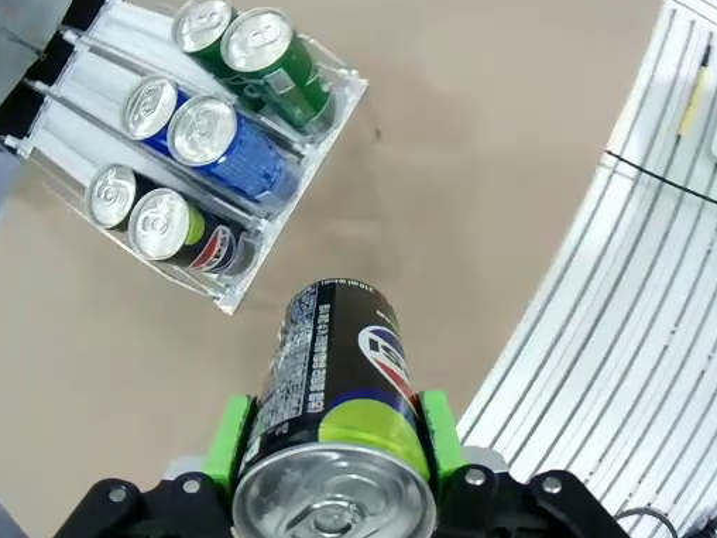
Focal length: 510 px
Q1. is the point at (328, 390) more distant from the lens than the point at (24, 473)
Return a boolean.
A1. False

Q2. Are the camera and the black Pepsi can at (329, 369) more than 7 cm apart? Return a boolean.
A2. True

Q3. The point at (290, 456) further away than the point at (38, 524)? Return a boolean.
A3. False

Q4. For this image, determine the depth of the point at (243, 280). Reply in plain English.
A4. From the look of it, the point at (243, 280) is 44.5 cm from the camera.

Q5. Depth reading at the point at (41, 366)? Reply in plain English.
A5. The z-distance from the camera to the point at (41, 366) is 50.3 cm.

